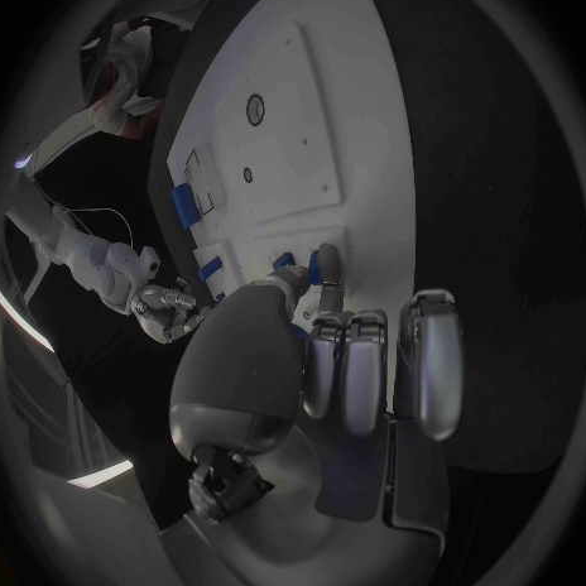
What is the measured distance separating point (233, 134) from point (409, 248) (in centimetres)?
17.6

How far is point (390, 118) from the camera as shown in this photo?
7.1cm

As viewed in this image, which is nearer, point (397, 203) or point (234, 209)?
point (397, 203)

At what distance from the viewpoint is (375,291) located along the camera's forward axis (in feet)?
0.445

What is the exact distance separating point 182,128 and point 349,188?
0.888 feet

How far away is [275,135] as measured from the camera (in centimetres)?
11.3

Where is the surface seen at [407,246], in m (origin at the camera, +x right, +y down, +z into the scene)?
(0.080, -0.026, 0.103)

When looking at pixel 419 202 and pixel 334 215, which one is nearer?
pixel 419 202

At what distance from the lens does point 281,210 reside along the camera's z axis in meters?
0.148

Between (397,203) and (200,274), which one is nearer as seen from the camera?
(397,203)

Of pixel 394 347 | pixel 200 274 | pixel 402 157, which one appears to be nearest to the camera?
pixel 402 157

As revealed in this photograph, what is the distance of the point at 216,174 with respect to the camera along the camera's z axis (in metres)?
0.187

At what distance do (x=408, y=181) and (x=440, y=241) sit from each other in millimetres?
41

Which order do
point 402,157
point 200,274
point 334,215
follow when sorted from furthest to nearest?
point 200,274
point 334,215
point 402,157

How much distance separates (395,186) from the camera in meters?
0.090

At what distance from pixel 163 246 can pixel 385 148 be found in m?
0.753

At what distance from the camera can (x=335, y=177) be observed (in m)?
0.105

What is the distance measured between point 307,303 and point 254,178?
12.2cm

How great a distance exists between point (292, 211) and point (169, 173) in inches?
14.04

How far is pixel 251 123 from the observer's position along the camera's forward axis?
11.8 cm

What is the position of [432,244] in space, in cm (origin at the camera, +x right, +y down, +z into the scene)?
(9.7, -2.8, 9.4)

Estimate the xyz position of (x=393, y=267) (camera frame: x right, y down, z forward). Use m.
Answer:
(0.076, -0.016, 0.116)

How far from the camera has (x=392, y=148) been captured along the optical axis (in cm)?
8.0
